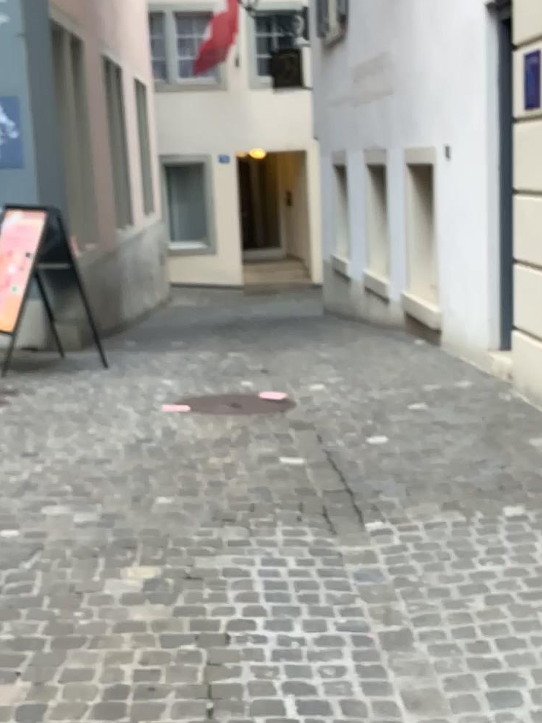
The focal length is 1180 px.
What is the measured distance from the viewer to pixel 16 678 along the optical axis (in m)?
3.19

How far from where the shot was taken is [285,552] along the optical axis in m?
4.09

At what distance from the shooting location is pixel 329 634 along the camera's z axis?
346 cm

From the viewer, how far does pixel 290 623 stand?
11.6 feet

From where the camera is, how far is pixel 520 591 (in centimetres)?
370

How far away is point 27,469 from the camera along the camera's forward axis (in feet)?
16.5
